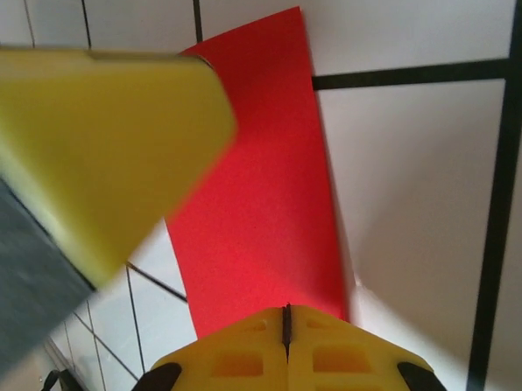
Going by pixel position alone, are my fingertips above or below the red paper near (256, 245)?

below

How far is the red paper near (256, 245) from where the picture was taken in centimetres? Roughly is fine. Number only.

13

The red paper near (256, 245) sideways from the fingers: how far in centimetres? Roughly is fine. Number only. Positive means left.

1

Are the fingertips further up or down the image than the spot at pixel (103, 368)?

up

